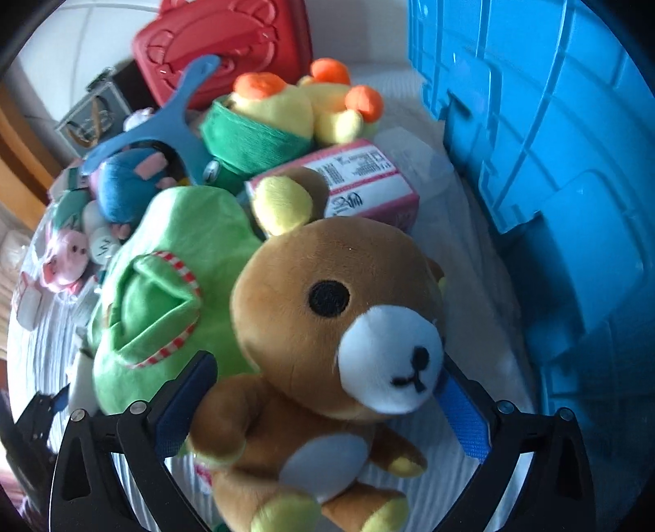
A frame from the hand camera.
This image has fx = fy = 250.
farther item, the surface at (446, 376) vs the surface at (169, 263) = the surface at (169, 263)
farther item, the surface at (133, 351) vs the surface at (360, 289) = the surface at (133, 351)
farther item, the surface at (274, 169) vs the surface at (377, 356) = the surface at (274, 169)
